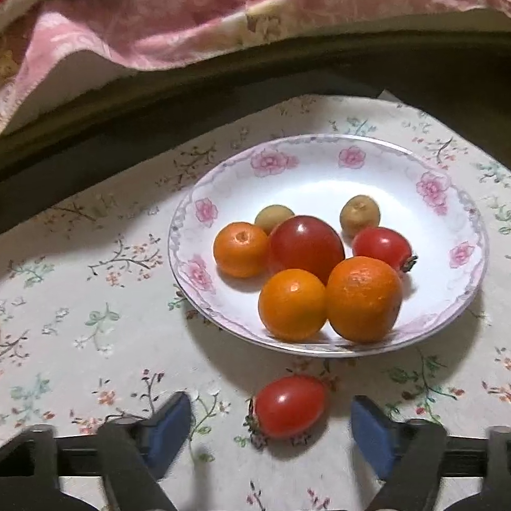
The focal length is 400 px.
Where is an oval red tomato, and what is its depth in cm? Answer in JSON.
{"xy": [290, 404], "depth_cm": 16.5}
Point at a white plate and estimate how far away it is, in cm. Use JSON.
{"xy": [311, 174], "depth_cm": 27.6}
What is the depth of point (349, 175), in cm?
27.2
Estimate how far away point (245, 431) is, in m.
0.183
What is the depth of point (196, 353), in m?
0.211
